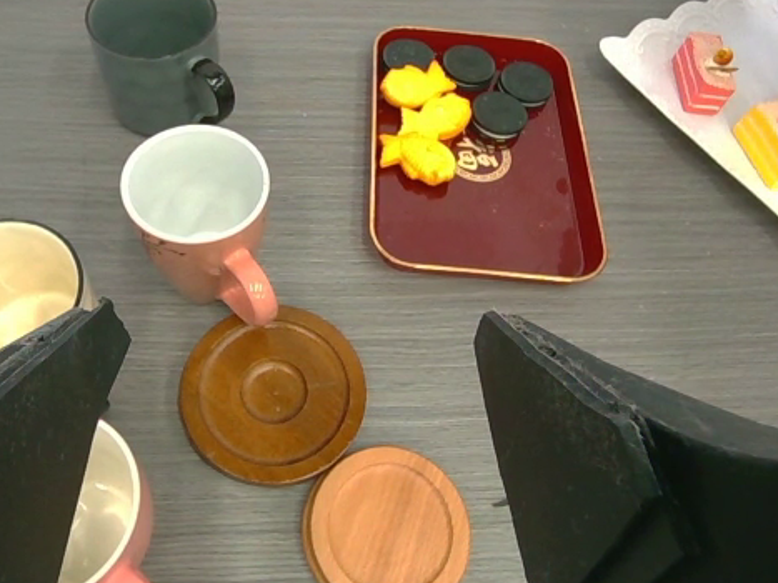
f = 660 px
Measured against the claw, the dark red tray near (x=518, y=215) lies right.
Relative to the end effector, the dark green mug near (x=152, y=20) falls on the left.
The lateral correction needed for the cream mug near (x=0, y=279) is to the left.
The Euclidean distance from the gripper fingertips to the pink mug near (x=197, y=179) is 11 inches.
The fingertips would draw even with the dark red tray near (x=518, y=215) after a forward move of 10 inches.
